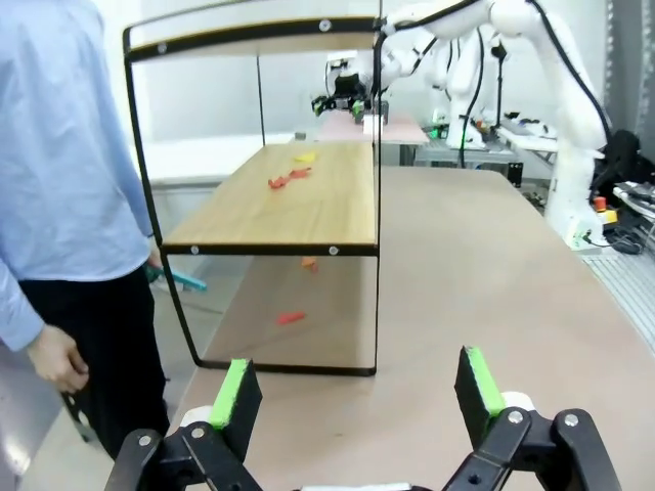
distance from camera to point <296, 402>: 35.8 centimetres
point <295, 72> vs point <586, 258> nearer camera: Point <586, 258>
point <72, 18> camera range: 39.6 centimetres
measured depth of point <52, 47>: 36.1 centimetres
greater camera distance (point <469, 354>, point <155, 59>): Point <155, 59>
